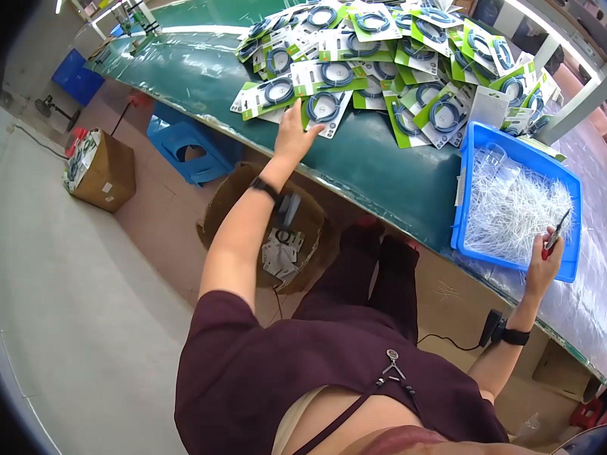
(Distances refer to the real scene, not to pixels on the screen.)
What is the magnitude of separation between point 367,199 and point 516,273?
1.383 ft

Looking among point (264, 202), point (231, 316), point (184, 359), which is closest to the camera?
point (184, 359)

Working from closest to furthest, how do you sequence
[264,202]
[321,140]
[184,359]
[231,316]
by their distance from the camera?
[184,359] → [231,316] → [264,202] → [321,140]

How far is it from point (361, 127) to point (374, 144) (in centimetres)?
5.4

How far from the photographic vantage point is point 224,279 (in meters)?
0.31

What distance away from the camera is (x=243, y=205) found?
1.248 feet

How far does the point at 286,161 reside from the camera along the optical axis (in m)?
0.42

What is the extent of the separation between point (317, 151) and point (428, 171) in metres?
0.26

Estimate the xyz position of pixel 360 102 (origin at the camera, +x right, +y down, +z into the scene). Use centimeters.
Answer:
(13.7, -30.9, 50.1)

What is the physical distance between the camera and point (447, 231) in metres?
0.43

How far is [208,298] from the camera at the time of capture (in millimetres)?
270

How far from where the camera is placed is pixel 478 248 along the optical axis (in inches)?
15.60

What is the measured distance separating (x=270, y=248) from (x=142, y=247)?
951 millimetres

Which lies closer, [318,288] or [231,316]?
[231,316]

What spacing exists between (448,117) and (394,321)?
519 mm

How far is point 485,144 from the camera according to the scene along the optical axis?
0.40m

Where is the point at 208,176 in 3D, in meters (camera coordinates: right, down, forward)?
(-0.539, -0.281, 1.216)

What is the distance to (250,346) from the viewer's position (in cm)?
20.0

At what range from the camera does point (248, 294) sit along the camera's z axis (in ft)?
1.13

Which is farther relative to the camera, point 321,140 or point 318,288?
point 318,288

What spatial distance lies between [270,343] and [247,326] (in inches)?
1.30

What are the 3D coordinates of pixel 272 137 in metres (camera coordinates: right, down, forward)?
(-0.078, -0.219, 0.537)
